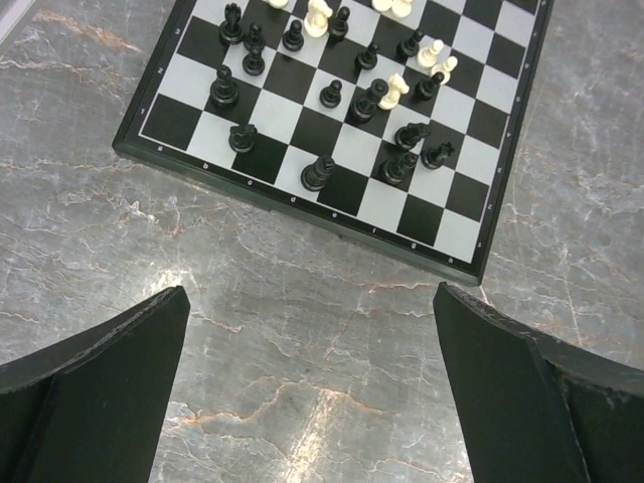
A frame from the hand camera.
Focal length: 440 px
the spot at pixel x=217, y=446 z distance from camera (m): 0.29
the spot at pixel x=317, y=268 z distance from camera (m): 0.32
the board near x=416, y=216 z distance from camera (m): 0.33
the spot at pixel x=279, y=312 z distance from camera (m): 0.31
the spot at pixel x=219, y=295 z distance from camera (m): 0.30
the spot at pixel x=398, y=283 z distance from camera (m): 0.33
